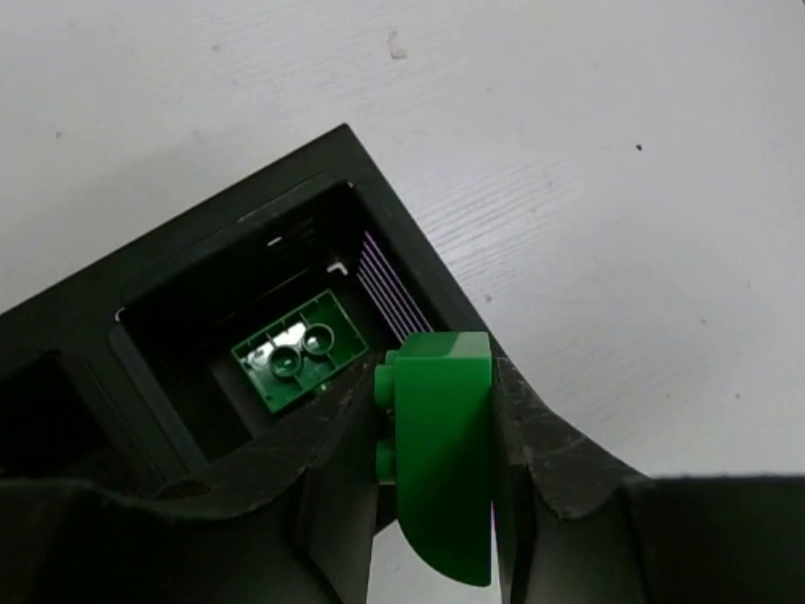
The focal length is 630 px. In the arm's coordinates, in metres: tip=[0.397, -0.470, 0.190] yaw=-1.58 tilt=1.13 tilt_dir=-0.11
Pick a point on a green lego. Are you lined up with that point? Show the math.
Green lego: at (444, 462)
Going straight down, the gripper lands at: (433, 370)
Offset right in the picture ≈ -0.002 m
Offset up in the picture ≈ -0.021 m
Picture right, in the arm's axes = (cos(yaw), sin(yaw)) = (cos(-1.58), sin(-1.58)) = (-0.009, -1.000)
Picture up, in the arm's axes = (-sin(yaw), cos(yaw)) = (1.000, -0.009)
Move = offset right * picture right + offset up * picture up = -0.002 * (-0.009, -1.000) + (-0.021) * (1.000, -0.009) = (-0.021, 0.002) m
Goal = tip + move = (0.397, -0.470) + (-0.021, 0.002) = (0.376, -0.468) m
Length of the move = sqrt((-0.021)^2 + 0.002^2) = 0.021 m
Lined up (within 0.02 m)? 0.021 >= 0.02, so no
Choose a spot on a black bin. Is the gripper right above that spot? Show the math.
Black bin: at (269, 210)
Going straight down, the gripper lands at: (433, 370)
Offset right in the picture ≈ -0.042 m
Offset up in the picture ≈ 0.050 m
Picture right, in the arm's axes = (cos(yaw), sin(yaw)) = (cos(-1.58), sin(-1.58)) = (-0.009, -1.000)
Picture up, in the arm's axes = (-sin(yaw), cos(yaw)) = (1.000, -0.009)
Move = offset right * picture right + offset up * picture up = -0.042 * (-0.009, -1.000) + 0.050 * (1.000, -0.009) = (0.050, 0.042) m
Goal = tip + move = (0.397, -0.470) + (0.050, 0.042) = (0.447, -0.428) m
Length of the move = sqrt(0.050^2 + 0.042^2) = 0.065 m
Lined up (within 0.02 m)? 0.065 >= 0.02, so no
